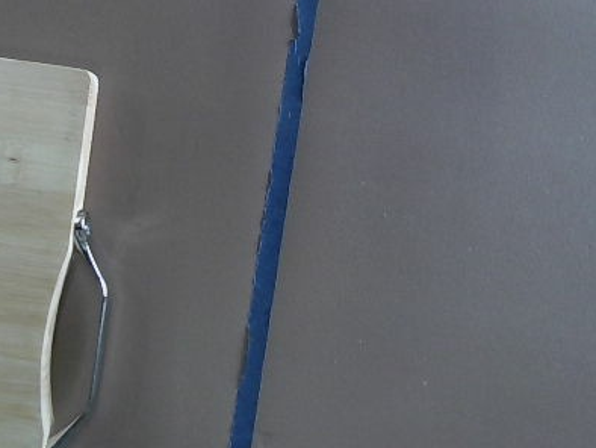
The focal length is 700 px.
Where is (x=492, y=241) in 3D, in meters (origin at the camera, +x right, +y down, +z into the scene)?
(0.089, 0.008, 0.334)

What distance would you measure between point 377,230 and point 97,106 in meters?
0.141

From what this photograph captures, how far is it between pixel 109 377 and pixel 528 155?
0.719 ft

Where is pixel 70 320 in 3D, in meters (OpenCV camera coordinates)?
(-0.105, 0.044, 0.318)

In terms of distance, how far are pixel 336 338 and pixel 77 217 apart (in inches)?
5.15

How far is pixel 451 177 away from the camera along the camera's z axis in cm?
32.9

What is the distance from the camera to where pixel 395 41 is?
12.65 inches

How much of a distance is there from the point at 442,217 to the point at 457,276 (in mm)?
28

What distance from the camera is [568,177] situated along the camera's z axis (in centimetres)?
33.4

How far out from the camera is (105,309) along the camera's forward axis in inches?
12.51

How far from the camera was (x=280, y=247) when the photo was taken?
0.326 meters

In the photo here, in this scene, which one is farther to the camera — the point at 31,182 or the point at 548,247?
the point at 548,247

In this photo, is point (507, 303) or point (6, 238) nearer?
point (6, 238)

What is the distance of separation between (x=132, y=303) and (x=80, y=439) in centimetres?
6.7

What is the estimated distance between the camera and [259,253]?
325mm

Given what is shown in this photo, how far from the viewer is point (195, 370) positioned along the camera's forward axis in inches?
12.89

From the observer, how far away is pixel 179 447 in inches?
12.99

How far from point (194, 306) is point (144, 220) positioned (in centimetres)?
4.6

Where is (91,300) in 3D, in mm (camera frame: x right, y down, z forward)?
(-95, 35, 319)

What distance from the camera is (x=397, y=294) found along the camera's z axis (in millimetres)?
333

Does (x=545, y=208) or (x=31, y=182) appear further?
(x=545, y=208)
